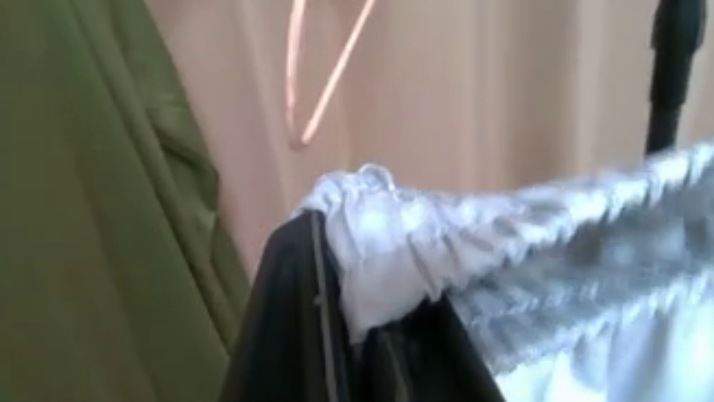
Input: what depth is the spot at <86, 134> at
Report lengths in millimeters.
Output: about 418 mm
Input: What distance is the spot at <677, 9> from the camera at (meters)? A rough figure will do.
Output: about 0.54 m
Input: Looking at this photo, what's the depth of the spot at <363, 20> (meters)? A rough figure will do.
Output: about 0.76 m
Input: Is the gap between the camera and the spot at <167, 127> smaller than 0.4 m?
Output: no
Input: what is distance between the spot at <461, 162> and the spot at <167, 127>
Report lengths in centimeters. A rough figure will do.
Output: about 47 cm
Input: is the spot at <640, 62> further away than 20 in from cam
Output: yes
